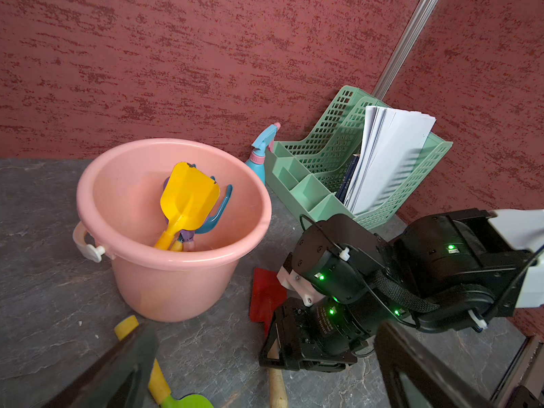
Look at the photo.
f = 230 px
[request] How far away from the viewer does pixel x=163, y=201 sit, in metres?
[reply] 0.330 meters
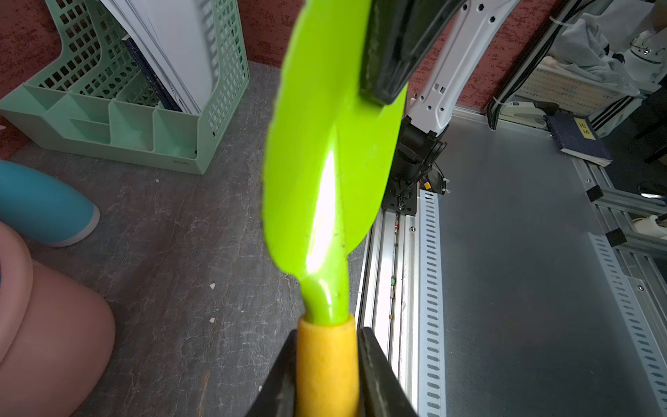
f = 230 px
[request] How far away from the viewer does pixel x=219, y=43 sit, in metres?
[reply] 0.469 meters
